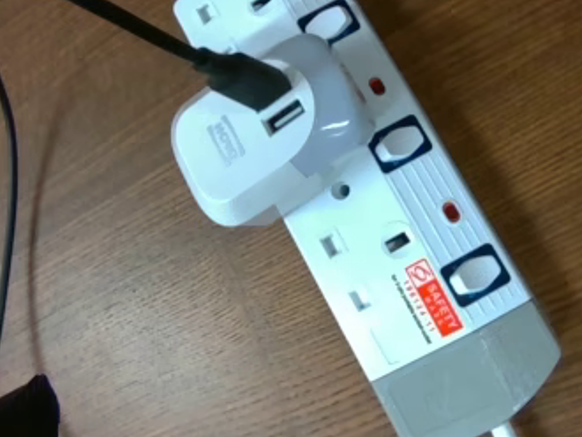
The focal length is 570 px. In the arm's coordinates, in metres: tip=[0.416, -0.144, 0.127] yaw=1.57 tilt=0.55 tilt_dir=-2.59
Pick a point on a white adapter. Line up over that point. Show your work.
White adapter: pixel (260, 145)
Spot straight below the gripper: (432, 312)
Offset right in the image ≈ -0.052 m
Offset up in the image ≈ 0.058 m
Image right, in the arm's axes = (cos(yaw), sin(yaw)) = (cos(1.57), sin(1.57)) = (0.001, 1.000)
Image up, in the arm's axes = (-sin(yaw), cos(yaw)) = (-1.000, 0.001)
Move = offset right × image right + offset up × image up = -0.052 × (0.001, 1.000) + 0.058 × (-1.000, 0.001) = (-0.058, -0.052) m
Target = tip + move = (0.416, -0.144) + (-0.058, -0.052) = (0.358, -0.196) m
Length of the move = √((-0.058)² + (-0.052)²) = 0.078 m
Lined up before the move (within 0.02 m)? 0.078 ≥ 0.02, so no
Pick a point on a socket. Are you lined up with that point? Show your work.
Socket: pixel (374, 191)
Spot straight below the gripper: (432, 312)
Offset right in the image ≈ -0.021 m
Offset up in the image ≈ 0.044 m
Image right, in the arm's axes = (cos(yaw), sin(yaw)) = (cos(1.57), sin(1.57)) = (0.001, 1.000)
Image up, in the arm's axes = (-sin(yaw), cos(yaw)) = (-1.000, 0.001)
Move = offset right × image right + offset up × image up = -0.021 × (0.001, 1.000) + 0.044 × (-1.000, 0.001) = (-0.044, -0.021) m
Target = tip + move = (0.416, -0.144) + (-0.044, -0.021) = (0.372, -0.165) m
Length of the move = √((-0.044)² + (-0.021)²) = 0.049 m
Lined up (within 0.02 m)? 0.049 ≥ 0.02, so no
